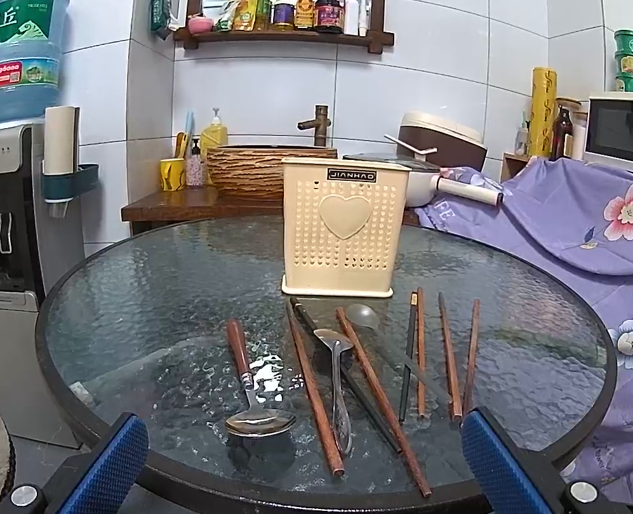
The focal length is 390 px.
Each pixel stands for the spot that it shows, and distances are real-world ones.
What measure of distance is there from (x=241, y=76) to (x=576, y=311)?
4.204ft

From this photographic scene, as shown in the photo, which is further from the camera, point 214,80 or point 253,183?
point 214,80

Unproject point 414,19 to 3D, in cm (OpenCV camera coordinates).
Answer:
(37.3, -91.3, 125.1)

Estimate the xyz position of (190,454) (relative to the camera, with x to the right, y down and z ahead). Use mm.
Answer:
(-79, 122, 213)

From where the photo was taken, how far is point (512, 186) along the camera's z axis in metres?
1.175

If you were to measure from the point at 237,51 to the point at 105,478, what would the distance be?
1.465 m

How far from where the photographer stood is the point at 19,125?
688 mm

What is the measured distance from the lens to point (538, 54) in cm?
128.4

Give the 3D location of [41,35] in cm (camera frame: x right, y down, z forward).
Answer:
(-68.2, -59.2, 68.7)

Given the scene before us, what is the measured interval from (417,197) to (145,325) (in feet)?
2.708

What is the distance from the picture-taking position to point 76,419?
0.224 metres

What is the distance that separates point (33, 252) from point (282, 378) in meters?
0.825

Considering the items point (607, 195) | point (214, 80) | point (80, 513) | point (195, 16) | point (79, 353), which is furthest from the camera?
point (214, 80)

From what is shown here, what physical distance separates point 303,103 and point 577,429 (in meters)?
1.328

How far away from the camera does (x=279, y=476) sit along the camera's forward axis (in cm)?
20.2

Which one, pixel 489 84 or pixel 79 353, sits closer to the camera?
pixel 79 353

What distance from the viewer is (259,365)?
0.317 meters

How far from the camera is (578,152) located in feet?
3.471

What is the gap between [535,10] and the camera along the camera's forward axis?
121.9 cm

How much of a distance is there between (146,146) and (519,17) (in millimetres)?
1524

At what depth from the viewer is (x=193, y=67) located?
1274mm

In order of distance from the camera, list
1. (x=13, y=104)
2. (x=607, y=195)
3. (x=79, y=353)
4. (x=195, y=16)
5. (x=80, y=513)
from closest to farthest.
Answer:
1. (x=80, y=513)
2. (x=79, y=353)
3. (x=13, y=104)
4. (x=607, y=195)
5. (x=195, y=16)
